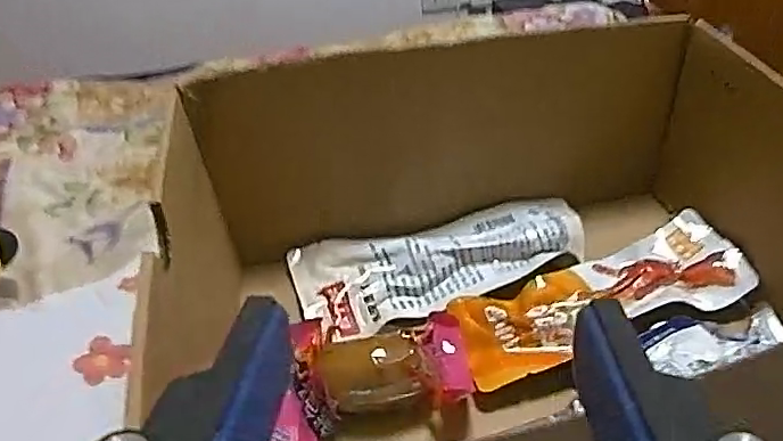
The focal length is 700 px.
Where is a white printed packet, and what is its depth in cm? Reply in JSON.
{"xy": [348, 285], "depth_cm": 36.7}
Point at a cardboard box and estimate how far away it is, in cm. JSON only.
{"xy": [645, 121], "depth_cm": 40.2}
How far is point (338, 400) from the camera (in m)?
0.286
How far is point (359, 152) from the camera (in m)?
0.364
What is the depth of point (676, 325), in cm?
33.1
